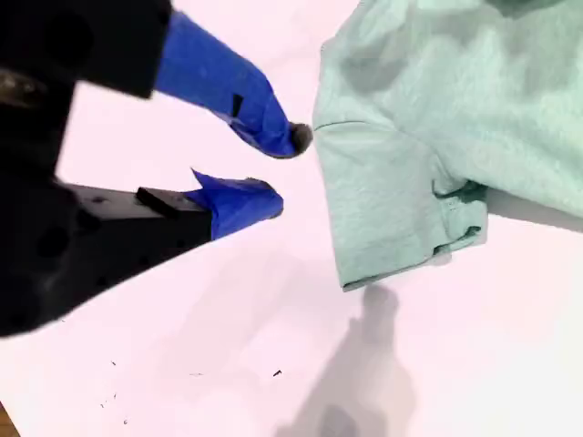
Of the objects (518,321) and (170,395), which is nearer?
(518,321)

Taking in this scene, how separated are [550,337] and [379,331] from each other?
0.194ft

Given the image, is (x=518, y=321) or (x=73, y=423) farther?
(x=73, y=423)

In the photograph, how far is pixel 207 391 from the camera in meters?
0.208

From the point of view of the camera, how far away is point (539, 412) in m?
0.120

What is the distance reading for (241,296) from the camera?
215mm

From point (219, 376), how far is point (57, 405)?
17.5cm

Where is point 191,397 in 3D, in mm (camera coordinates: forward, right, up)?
(213, -64, -110)

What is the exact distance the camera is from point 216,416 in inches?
7.80

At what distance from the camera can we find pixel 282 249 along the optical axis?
8.16 inches

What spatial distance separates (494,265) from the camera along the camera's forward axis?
141 mm

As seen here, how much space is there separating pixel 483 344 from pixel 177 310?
180 mm

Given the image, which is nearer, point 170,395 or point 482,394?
point 482,394

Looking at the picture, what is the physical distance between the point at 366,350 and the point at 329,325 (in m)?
0.021

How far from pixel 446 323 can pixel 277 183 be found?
12.5cm

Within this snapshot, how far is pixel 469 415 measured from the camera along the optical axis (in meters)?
0.131

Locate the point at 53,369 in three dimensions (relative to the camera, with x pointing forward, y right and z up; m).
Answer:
(0.315, -0.202, -0.137)

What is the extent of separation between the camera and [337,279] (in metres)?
0.180

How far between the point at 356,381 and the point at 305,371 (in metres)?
0.026

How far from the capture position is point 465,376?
0.445 feet

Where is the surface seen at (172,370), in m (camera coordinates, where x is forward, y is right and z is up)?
(0.230, -0.080, -0.102)
